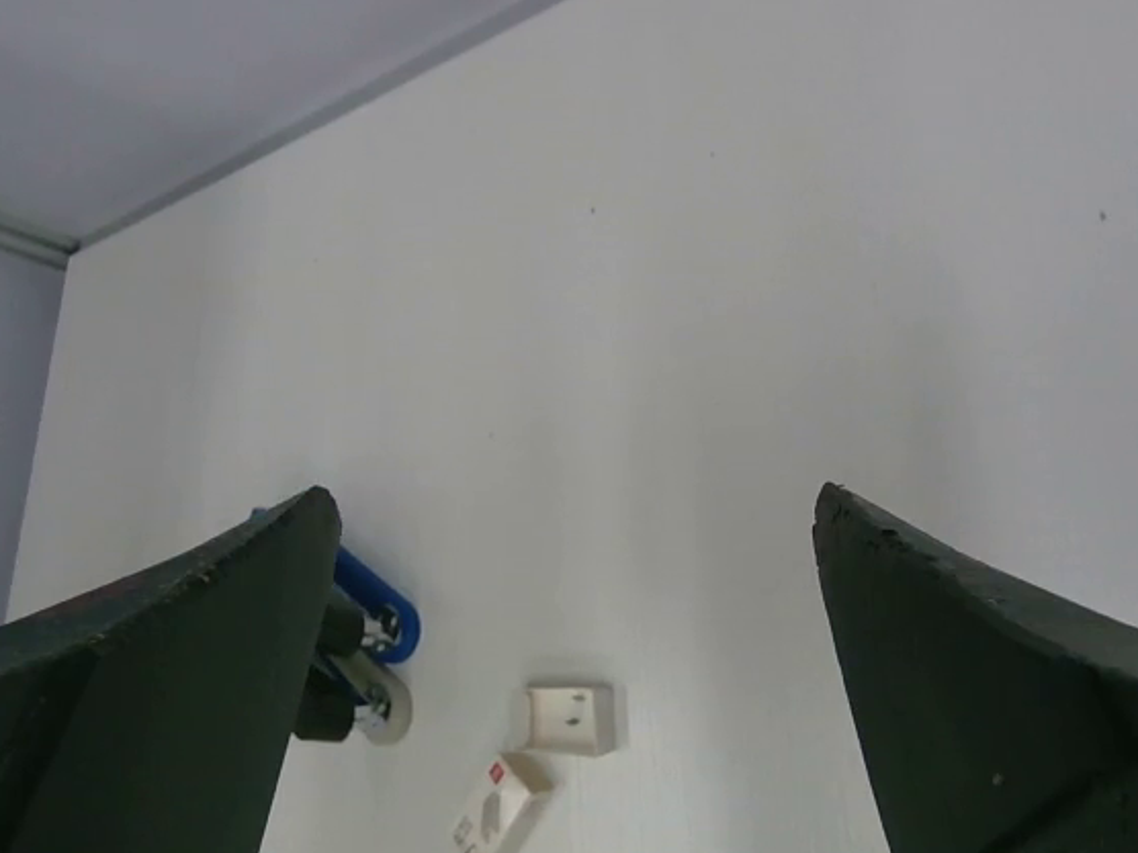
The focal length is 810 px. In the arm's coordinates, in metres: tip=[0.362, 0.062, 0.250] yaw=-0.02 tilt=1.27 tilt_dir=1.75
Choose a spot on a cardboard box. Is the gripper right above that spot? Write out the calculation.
Cardboard box: pixel (510, 792)
Spot straight below the gripper: (885, 601)
Gap right in the picture ≈ -0.185 m
Gap up in the picture ≈ -0.084 m
Picture right, in the arm's axes = (cos(yaw), sin(yaw)) = (cos(-0.02), sin(-0.02)) = (1.000, -0.020)
Picture up, in the arm's axes = (-sin(yaw), cos(yaw)) = (0.020, 1.000)
Move = gap right × picture right + gap up × picture up = -0.185 × (1.000, -0.020) + (-0.084) × (0.020, 1.000) = (-0.187, -0.080) m
Target = tip + move = (0.362, 0.062) + (-0.187, -0.080) = (0.175, -0.018) m
Distance to move = √((-0.187)² + (-0.080)²) = 0.203 m
Lined up (within 0.02 m)? 0.203 ≥ 0.02, so no
